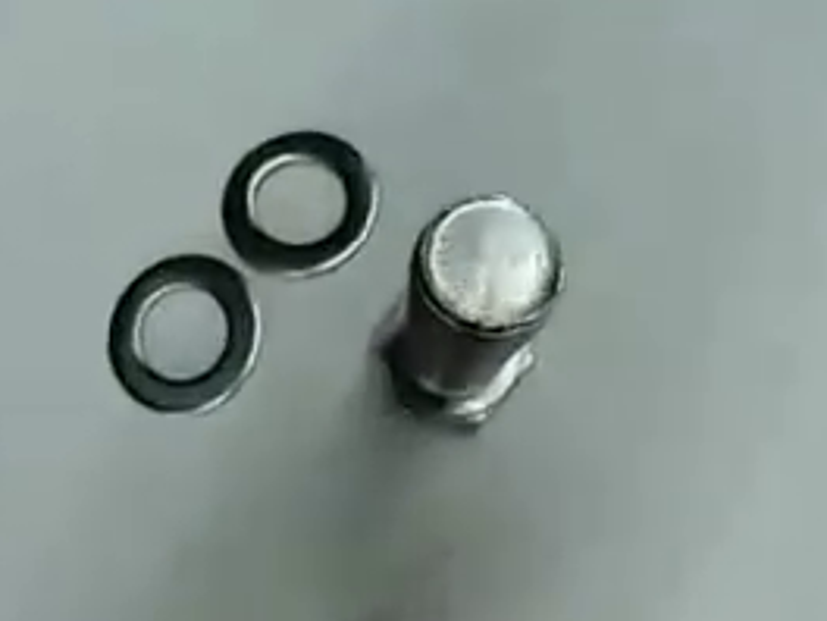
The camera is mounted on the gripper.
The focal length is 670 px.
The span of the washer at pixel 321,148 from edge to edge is 1.4 in.
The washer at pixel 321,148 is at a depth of 5.9 in.
